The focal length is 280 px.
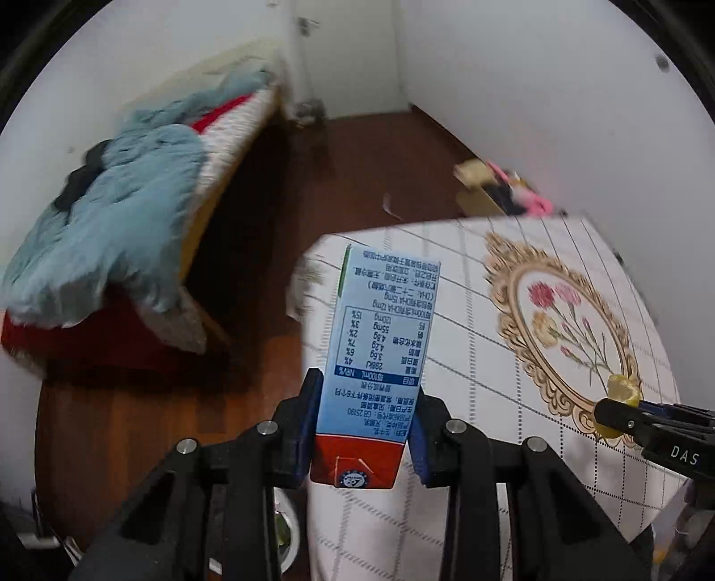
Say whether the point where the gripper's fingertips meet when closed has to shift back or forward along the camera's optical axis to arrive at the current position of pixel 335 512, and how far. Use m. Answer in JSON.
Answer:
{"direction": "forward", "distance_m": 0.076}

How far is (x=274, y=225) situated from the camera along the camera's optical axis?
114.9 cm

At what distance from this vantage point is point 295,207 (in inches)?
47.63

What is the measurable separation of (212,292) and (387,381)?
1.050 metres

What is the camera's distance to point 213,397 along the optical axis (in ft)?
2.356

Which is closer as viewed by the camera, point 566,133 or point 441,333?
point 441,333

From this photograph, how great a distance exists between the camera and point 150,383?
29.48 inches

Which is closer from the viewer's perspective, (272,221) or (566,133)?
(566,133)

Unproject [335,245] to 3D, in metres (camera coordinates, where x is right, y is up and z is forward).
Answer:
(-0.037, 0.088, 0.408)

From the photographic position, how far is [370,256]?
8.7cm

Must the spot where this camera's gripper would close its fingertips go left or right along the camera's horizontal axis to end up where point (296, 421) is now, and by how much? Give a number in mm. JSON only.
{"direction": "left", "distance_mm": 20}

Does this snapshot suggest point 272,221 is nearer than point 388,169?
Yes

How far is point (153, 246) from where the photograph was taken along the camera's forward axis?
1.321 feet

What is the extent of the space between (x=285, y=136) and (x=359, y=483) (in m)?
2.309

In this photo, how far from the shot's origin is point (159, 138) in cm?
73.0

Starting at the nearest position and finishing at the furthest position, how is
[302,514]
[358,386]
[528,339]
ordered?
[358,386] < [528,339] < [302,514]

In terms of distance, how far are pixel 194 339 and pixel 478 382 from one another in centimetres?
61.5

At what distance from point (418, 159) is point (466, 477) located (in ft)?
5.351

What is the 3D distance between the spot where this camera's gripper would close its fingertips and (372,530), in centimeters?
19.0

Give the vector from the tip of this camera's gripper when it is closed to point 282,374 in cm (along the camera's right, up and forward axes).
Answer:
(-22.3, -17.0, 61.9)

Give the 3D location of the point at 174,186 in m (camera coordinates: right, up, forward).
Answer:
(-0.434, 0.273, 0.490)

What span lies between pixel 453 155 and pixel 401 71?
1.110 meters

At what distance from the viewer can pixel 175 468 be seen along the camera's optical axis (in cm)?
5.1

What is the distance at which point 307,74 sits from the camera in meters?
1.616

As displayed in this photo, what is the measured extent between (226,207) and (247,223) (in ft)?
0.830

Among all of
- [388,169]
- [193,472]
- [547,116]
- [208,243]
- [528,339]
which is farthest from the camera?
[388,169]

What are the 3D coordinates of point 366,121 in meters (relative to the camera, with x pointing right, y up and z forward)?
(0.050, 1.475, 1.874)
